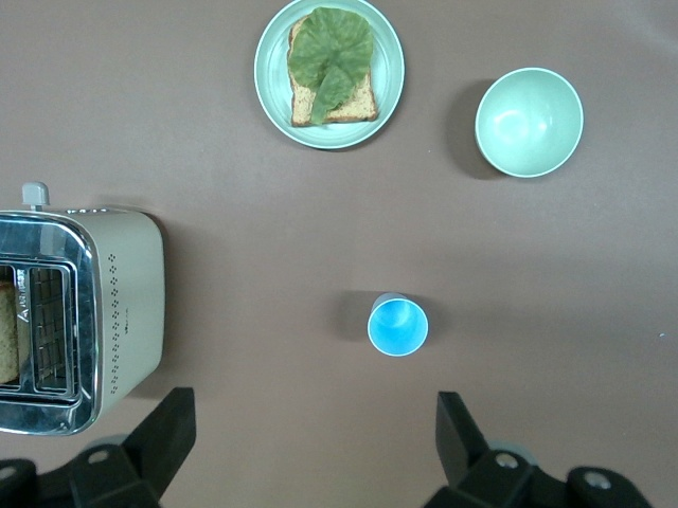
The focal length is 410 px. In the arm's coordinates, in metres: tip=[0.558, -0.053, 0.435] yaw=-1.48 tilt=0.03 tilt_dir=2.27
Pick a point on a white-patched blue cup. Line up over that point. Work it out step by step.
White-patched blue cup: at (396, 323)
Going straight down, the gripper lands at: (342, 270)
Error right in the image ≈ 0.078 m
Error up in the image ≈ -0.076 m
Image right, in the arm's axes = (cos(yaw), sin(yaw)) = (cos(-1.48), sin(-1.48)) = (0.091, -0.996)
Image up, in the arm's axes = (-sin(yaw), cos(yaw)) = (0.996, 0.091)
Move = error right × image right + error up × image up = 0.078 × (0.091, -0.996) + (-0.076) × (0.996, 0.091) = (-0.069, -0.085) m
Target = tip + move = (0.558, -0.053) + (-0.069, -0.085) = (0.489, -0.138) m
Distance to move = √((-0.069)² + (-0.085)²) = 0.109 m
Lined up already (within 0.02 m)? 0.109 ≥ 0.02, so no
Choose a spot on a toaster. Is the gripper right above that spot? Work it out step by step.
Toaster: at (83, 269)
Going straight down, the gripper lands at: (342, 270)
Error right in the image ≈ -0.272 m
Error up in the image ≈ 0.027 m
Image right, in the arm's axes = (cos(yaw), sin(yaw)) = (cos(-1.48), sin(-1.48)) = (0.091, -0.996)
Image up, in the arm's axes = (-sin(yaw), cos(yaw)) = (0.996, 0.091)
Move = error right × image right + error up × image up = -0.272 × (0.091, -0.996) + 0.027 × (0.996, 0.091) = (0.002, 0.273) m
Target = tip + move = (0.558, -0.053) + (0.002, 0.273) = (0.560, 0.220) m
Distance to move = √(0.002² + 0.273²) = 0.273 m
Lined up (within 0.02 m)? 0.273 ≥ 0.02, so no
